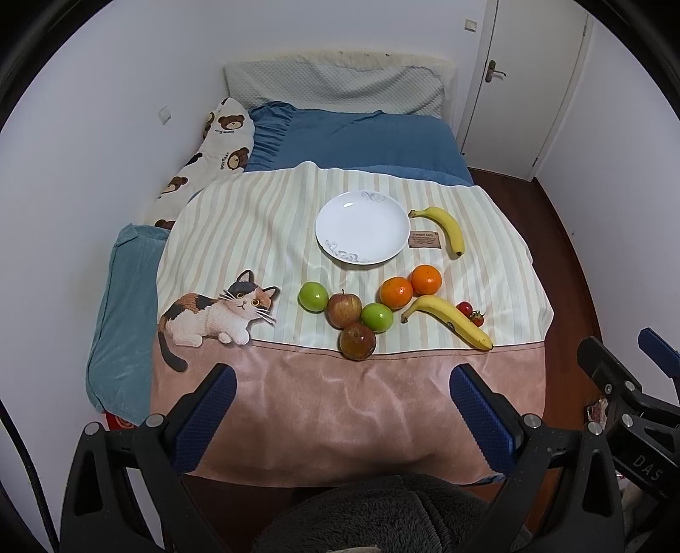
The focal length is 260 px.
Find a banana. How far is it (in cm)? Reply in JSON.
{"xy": [444, 227], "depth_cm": 47.0}
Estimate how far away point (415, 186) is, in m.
0.544
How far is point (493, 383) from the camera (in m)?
0.334
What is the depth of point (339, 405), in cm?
33.5
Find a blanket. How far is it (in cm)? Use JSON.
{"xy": [341, 408], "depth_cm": 33.3}
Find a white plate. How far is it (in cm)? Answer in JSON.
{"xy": [361, 227], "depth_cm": 48.3}
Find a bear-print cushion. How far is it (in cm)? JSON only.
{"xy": [212, 149], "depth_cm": 94.2}
